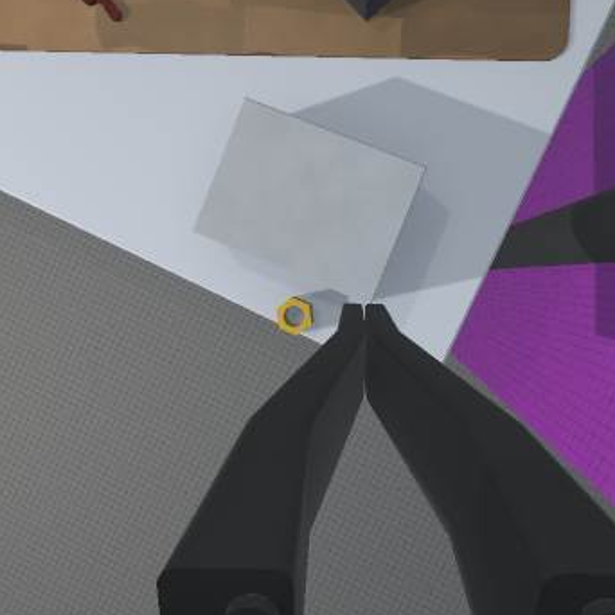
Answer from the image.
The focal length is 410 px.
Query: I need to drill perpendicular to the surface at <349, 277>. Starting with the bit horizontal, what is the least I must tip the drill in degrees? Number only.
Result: 90
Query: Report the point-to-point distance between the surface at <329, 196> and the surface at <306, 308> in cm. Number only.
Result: 7
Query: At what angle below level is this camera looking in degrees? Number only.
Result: 80
